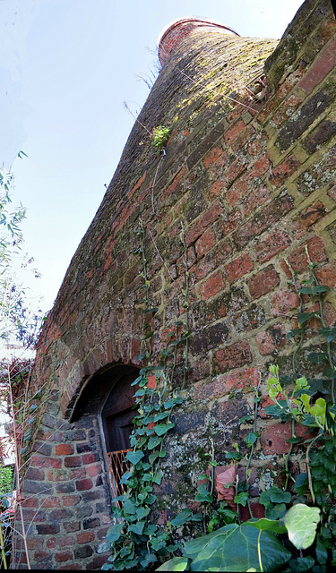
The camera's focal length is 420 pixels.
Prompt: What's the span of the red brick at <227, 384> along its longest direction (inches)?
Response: I'd say 8.9in.

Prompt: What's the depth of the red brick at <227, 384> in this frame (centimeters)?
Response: Around 138.0cm.

